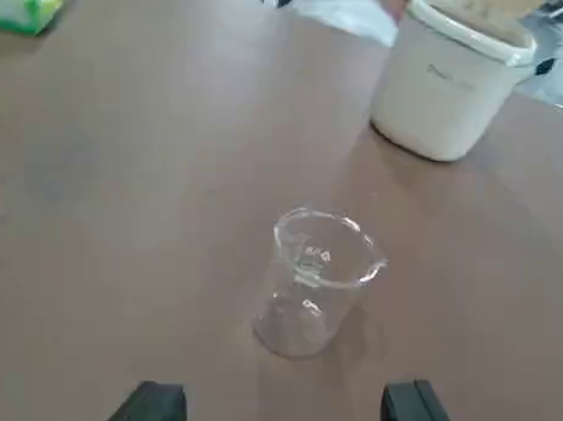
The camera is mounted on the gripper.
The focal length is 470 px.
The distance between the lens and point x=165, y=329 is 266 mm.
The distance between the lens and point x=137, y=109 is 426 mm.
The distance between the lens and point x=473, y=419 is 268 mm.
The distance between the lens and point x=538, y=343 is 330 mm.
The distance between the lens and point x=108, y=85 is 444 mm.
The distance between the lens and point x=231, y=246 is 328 mm.
